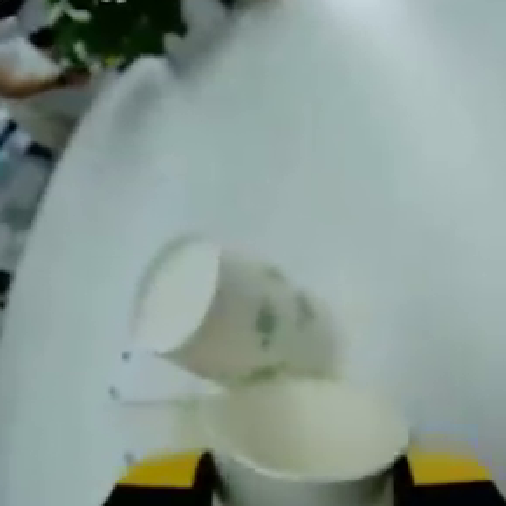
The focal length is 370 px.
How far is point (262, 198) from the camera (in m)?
0.268
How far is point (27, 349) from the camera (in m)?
0.482
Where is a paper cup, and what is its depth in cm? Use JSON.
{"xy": [217, 311], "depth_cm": 13.0}
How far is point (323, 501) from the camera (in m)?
0.085
